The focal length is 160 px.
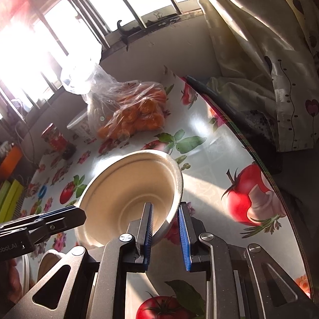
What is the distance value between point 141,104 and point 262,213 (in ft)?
0.930

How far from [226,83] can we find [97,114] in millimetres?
413

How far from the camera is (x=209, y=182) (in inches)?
7.22

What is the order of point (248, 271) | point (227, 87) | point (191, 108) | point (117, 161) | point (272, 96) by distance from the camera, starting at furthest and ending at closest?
point (227, 87) → point (272, 96) → point (191, 108) → point (117, 161) → point (248, 271)

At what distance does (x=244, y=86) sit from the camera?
0.398m

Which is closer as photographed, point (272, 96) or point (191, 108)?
point (191, 108)

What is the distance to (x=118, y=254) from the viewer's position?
0.064 metres

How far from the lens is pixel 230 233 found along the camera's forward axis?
13.1 centimetres

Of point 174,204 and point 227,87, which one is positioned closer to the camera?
point 174,204

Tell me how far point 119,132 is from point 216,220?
0.947 ft

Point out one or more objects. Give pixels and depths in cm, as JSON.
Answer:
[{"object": "tan bowl", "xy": [123, 195], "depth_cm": 19.3}]

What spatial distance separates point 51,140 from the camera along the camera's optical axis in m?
0.441

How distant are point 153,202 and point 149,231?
9.2 centimetres

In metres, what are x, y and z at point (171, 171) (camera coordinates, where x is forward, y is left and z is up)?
(0.155, -0.012, -0.012)

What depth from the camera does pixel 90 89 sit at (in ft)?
0.790

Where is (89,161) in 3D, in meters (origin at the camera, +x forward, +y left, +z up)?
(0.383, 0.183, -0.005)

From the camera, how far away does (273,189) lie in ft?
0.397

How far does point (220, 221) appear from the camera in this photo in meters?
0.146
